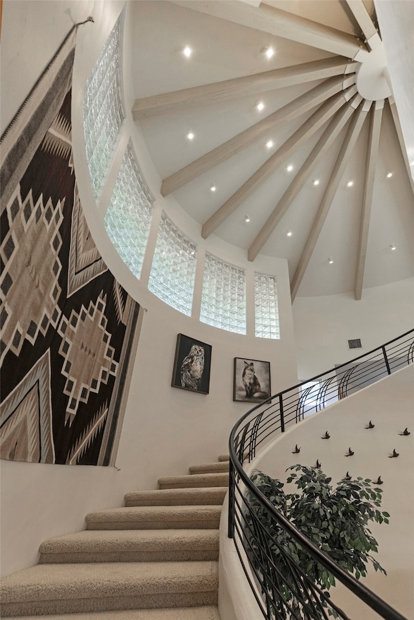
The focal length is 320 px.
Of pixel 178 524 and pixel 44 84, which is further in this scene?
pixel 178 524

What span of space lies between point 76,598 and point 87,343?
1.94m

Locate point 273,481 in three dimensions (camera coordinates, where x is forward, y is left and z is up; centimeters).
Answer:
(258, -53, -138)

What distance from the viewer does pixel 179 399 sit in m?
4.90

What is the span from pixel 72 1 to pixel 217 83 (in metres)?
2.97

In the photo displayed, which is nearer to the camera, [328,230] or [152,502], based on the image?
[152,502]

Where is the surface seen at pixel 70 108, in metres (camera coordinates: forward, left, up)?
(2.79, 1.18, 1.75)

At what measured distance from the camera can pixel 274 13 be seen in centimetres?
413

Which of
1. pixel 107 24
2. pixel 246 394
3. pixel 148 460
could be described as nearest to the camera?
pixel 107 24

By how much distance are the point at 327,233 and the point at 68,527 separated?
754 cm

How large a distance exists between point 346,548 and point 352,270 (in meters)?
7.51

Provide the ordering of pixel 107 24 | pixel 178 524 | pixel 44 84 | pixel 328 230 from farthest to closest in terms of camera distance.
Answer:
pixel 328 230
pixel 107 24
pixel 178 524
pixel 44 84

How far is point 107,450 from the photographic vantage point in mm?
3506

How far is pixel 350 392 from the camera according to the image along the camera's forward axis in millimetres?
7730

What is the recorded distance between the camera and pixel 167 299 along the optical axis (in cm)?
539

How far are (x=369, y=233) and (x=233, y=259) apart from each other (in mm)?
3445

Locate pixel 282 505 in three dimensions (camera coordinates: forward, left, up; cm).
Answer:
(238, -56, -145)

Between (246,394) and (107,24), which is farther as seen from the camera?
(246,394)

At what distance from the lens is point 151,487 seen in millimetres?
4090

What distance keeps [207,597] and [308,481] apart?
41.7 inches

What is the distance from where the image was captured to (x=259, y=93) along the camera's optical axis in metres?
5.21

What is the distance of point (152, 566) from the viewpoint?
214cm

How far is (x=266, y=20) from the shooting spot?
411 cm
